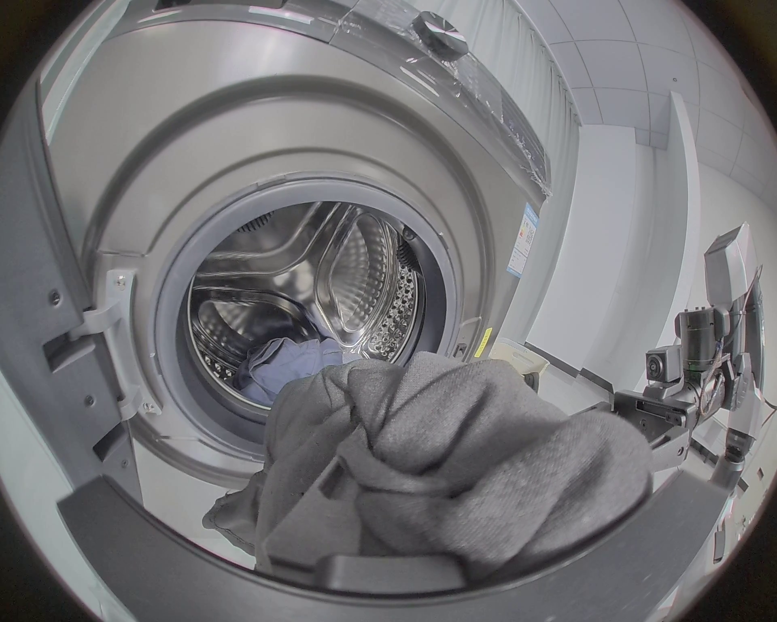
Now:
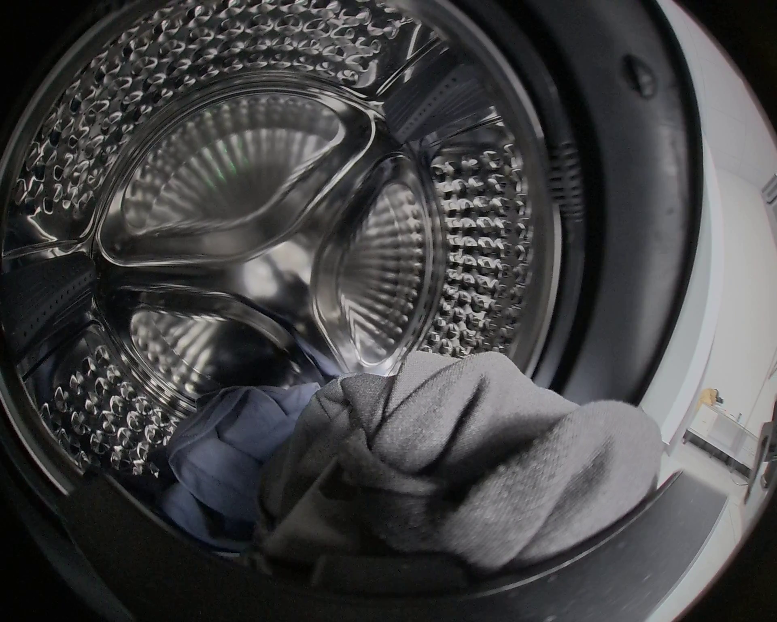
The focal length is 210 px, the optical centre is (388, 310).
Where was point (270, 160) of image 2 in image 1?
[285, 214]
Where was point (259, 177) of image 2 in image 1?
[281, 226]
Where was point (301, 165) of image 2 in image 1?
[307, 215]
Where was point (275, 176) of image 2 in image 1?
[292, 225]
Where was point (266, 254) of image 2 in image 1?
[287, 270]
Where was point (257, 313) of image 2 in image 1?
[283, 301]
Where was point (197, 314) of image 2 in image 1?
[247, 302]
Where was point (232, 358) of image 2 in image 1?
[265, 327]
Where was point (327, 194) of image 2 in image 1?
[320, 232]
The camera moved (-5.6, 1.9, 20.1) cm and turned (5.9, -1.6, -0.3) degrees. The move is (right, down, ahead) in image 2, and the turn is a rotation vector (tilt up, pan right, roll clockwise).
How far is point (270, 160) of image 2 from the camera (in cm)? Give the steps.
In image 1: (285, 214)
Lens distortion: too large to triangulate
Depth by eye ≈ 18.7 cm
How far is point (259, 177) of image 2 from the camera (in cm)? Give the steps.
In image 1: (281, 226)
Lens distortion: too large to triangulate
Depth by eye ≈ 18.6 cm
